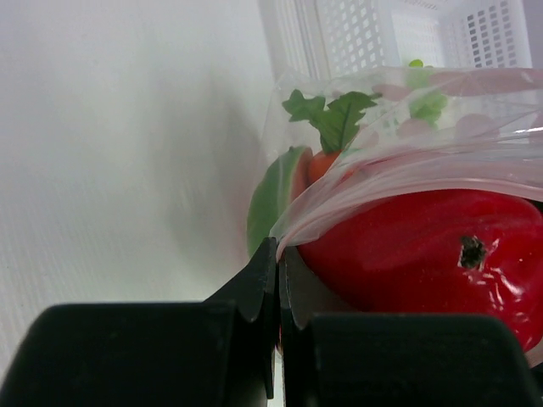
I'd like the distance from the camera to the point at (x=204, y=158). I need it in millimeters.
Around 277 millimeters.
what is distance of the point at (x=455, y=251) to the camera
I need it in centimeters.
Around 10.4 centimeters.
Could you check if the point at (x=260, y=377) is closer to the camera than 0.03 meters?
No.
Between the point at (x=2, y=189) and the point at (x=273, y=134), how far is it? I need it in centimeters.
Around 21.0 centimeters.
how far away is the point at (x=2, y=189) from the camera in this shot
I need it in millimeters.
Around 198 millimeters.
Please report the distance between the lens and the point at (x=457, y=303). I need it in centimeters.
Around 10.0 centimeters.
